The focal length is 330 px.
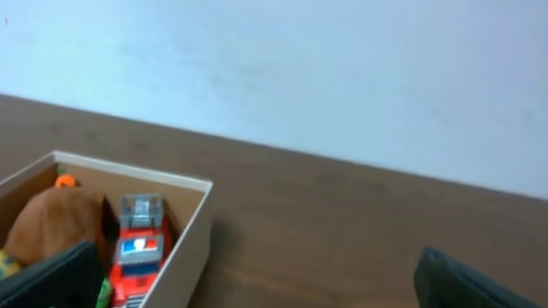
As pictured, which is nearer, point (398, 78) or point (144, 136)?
point (398, 78)

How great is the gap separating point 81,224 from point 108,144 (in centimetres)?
32.7

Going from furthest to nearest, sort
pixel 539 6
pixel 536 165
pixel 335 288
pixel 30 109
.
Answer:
pixel 30 109, pixel 536 165, pixel 539 6, pixel 335 288

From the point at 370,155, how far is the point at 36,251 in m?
0.538

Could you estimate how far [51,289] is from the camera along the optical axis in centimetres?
7.2

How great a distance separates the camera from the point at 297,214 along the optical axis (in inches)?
18.48

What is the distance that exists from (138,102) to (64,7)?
0.223m

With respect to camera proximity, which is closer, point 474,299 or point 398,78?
point 474,299

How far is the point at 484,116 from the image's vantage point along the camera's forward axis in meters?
0.570

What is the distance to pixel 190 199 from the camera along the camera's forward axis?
0.335 meters

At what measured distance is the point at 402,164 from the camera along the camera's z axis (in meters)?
0.629

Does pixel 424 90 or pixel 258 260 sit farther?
pixel 424 90

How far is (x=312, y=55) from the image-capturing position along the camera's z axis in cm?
56.7

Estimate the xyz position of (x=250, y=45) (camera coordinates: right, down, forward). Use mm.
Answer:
(-42, -190, 573)

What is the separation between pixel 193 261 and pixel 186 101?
1.335ft

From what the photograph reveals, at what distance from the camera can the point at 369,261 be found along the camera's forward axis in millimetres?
408

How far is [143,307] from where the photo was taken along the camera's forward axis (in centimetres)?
19.7

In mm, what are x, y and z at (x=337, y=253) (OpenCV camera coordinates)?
(78, 124, 412)

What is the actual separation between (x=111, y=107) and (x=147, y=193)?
0.425 meters

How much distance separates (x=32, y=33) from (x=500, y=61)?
86.3 cm

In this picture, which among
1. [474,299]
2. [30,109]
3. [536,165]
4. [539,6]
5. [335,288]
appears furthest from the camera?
[30,109]

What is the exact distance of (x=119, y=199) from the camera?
34.5 centimetres

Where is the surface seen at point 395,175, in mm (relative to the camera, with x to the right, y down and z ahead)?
(223, 39, 618)
